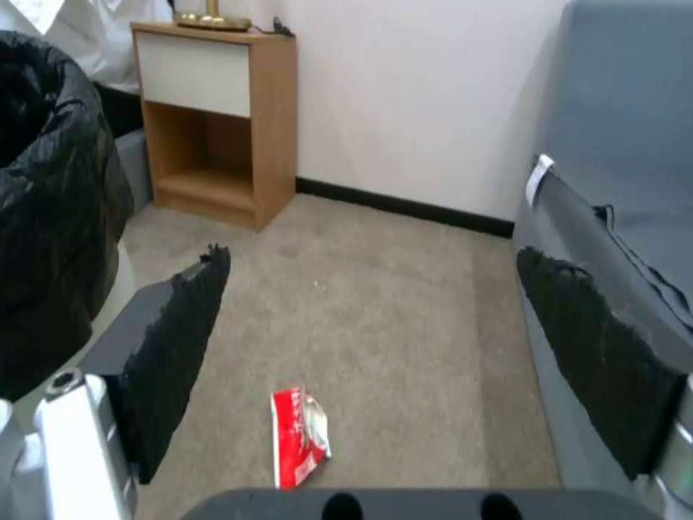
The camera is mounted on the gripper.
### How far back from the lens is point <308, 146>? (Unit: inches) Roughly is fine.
About 54 inches

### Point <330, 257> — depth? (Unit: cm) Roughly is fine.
About 108 centimeters

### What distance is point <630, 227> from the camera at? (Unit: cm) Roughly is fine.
About 51 centimeters

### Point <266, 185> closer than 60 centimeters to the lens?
No

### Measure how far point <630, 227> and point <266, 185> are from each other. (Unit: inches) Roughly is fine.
About 38 inches

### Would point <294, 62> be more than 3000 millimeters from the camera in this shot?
No

